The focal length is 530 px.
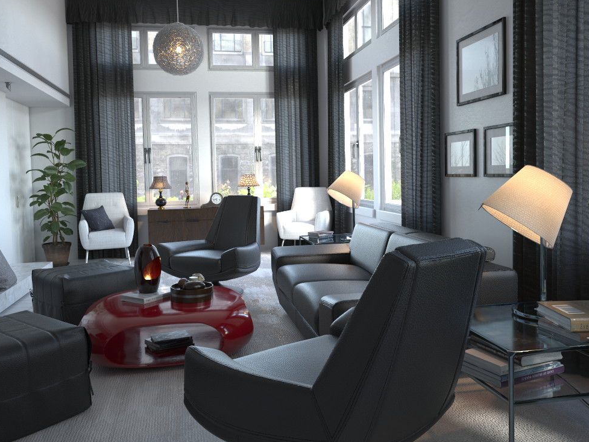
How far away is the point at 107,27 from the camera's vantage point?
21.1 ft

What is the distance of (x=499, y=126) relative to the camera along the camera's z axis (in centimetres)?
330

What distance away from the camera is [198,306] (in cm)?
293

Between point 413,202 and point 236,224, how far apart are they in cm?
156

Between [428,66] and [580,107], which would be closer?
[580,107]

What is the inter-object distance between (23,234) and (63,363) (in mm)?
4519

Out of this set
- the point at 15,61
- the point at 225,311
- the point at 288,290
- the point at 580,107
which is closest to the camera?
the point at 580,107

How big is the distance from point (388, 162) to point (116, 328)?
3442mm

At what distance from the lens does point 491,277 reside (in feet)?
8.29

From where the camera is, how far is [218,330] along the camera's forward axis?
9.10 ft

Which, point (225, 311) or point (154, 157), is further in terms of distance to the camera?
point (154, 157)

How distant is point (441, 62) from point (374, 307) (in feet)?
10.4

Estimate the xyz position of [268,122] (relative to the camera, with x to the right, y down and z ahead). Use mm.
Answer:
(-345, -1317, 7058)

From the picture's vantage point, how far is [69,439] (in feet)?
6.92

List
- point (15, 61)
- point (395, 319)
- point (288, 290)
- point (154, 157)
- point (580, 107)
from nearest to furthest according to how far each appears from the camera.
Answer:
point (395, 319) → point (580, 107) → point (288, 290) → point (15, 61) → point (154, 157)

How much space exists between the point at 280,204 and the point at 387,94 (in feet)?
7.55

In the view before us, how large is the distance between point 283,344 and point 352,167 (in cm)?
376

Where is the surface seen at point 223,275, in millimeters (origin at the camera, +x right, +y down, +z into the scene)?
(-548, 420, 4166)

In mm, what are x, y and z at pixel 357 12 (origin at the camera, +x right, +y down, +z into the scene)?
(722, -2400, 6048)

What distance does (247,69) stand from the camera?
272 inches

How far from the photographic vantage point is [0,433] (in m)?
2.05

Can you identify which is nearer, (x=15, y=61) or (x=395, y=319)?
(x=395, y=319)

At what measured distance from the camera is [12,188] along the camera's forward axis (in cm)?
584
